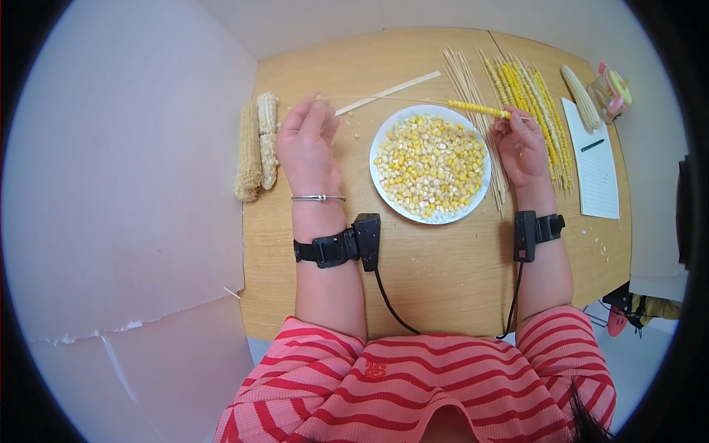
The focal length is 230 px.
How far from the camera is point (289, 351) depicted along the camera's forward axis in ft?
0.72

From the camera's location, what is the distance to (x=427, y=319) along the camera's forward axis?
0.32 metres

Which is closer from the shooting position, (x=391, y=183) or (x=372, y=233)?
(x=372, y=233)

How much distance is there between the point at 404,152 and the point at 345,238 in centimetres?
14.9

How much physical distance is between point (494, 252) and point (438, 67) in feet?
1.15

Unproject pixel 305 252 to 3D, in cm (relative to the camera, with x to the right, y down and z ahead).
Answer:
(-4.9, 4.6, 25.9)

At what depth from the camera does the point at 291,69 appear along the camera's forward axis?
1.346ft

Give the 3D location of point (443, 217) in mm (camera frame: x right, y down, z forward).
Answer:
(133, 6, 297)

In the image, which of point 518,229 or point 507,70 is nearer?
point 518,229

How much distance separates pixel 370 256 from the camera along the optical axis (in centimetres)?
27.8

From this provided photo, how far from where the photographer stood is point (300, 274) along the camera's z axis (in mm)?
270

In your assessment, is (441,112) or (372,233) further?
(441,112)

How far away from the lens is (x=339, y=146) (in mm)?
369

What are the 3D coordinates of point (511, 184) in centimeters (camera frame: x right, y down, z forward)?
(26.6, -4.6, 29.8)

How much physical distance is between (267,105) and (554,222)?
20.51 inches

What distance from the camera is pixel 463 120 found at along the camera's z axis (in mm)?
300

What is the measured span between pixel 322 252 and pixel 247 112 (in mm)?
290

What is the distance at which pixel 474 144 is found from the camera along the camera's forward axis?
11.28 inches

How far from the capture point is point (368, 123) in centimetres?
36.2

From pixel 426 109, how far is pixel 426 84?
0.08 meters

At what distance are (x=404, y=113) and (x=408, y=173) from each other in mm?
99
